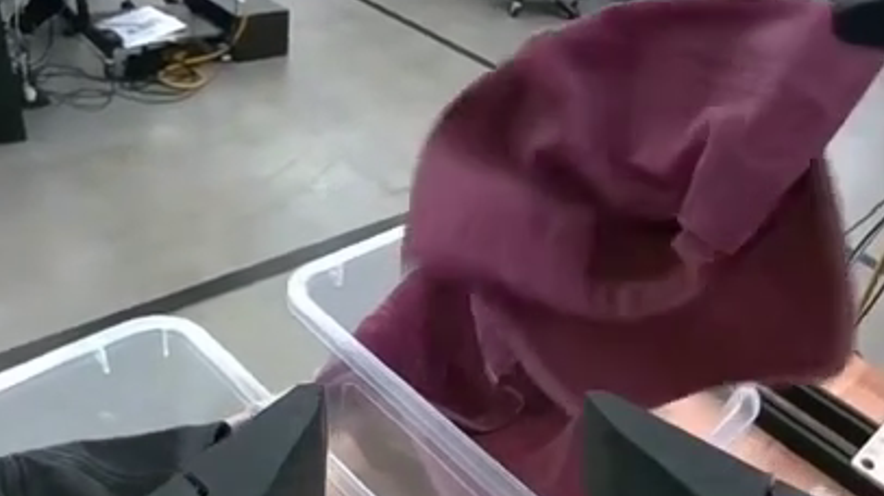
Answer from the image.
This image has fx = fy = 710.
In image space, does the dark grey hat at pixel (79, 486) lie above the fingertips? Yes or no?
no

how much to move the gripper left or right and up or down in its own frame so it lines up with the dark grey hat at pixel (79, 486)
18.0 centimetres to the left / 16.7 centimetres down

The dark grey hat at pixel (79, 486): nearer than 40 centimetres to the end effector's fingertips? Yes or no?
yes

